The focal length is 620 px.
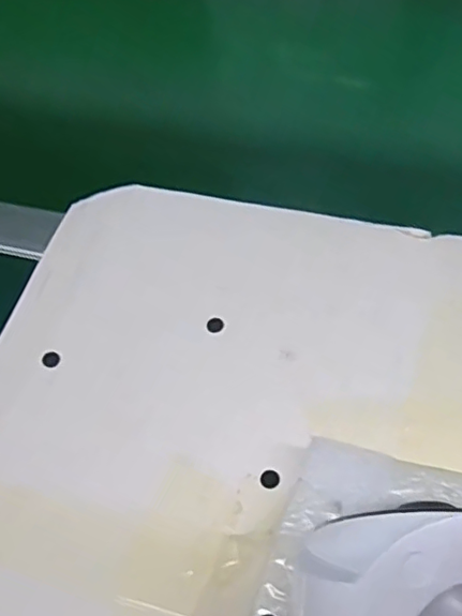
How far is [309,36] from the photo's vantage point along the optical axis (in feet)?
3.746

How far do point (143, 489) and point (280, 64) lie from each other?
1009 mm

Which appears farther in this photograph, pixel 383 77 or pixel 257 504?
pixel 383 77

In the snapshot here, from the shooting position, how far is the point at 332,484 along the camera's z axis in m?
0.289

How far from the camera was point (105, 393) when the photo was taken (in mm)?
380

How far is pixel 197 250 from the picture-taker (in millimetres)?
427

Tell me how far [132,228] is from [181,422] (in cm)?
14.6

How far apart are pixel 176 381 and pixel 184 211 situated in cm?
12.5

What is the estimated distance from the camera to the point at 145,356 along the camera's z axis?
392 millimetres

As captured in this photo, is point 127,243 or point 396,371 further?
point 127,243

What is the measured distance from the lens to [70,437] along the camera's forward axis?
36.5 centimetres

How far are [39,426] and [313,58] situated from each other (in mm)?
969

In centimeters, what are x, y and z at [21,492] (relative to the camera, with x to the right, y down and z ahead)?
(-11.4, 10.3, 34.9)

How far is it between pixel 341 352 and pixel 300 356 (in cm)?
2.5

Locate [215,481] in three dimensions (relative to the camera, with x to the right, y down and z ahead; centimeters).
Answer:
(-0.8, 9.6, 33.4)

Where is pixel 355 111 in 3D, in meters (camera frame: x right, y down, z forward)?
(0.235, -0.354, 1.202)

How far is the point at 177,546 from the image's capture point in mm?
315

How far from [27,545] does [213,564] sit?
10.2 cm

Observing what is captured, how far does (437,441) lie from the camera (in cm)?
33.6

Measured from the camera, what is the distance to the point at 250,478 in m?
0.331

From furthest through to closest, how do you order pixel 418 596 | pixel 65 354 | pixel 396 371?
pixel 65 354 > pixel 396 371 > pixel 418 596

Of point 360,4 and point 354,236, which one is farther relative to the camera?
point 360,4

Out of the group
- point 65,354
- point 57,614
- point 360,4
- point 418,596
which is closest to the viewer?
point 418,596
